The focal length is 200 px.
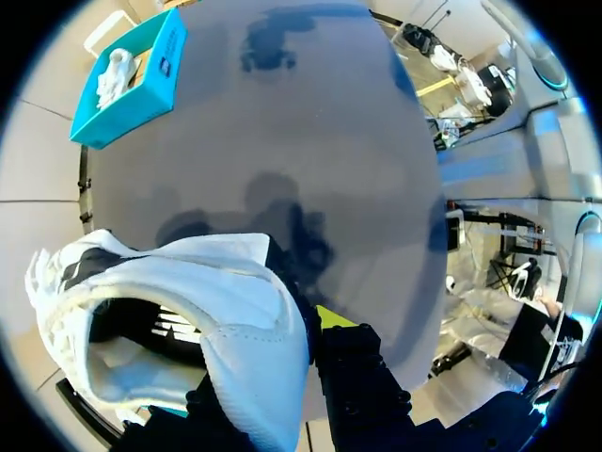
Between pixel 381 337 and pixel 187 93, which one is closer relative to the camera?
pixel 187 93

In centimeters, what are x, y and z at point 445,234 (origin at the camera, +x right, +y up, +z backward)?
(38.7, -0.9, -42.5)

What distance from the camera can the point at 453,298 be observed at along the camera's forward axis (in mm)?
1193

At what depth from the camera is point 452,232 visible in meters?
0.86

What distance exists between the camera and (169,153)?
354 millimetres

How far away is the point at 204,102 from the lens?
0.35 metres

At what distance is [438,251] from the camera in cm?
42.6

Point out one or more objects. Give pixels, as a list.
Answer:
- shoe (235, 292)

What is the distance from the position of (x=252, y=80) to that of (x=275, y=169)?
23.7cm

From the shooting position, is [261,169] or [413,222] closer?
[261,169]

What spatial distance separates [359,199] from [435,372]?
220.9 centimetres

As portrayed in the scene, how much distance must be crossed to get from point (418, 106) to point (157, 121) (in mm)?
678

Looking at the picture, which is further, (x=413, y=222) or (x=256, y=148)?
(x=413, y=222)

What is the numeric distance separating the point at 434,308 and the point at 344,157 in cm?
47.5

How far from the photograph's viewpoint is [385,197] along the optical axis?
402 millimetres

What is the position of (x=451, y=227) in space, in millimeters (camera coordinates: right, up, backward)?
(831, 18, -860)

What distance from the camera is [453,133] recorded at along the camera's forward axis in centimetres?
80.5

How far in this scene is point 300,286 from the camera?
40.0 cm
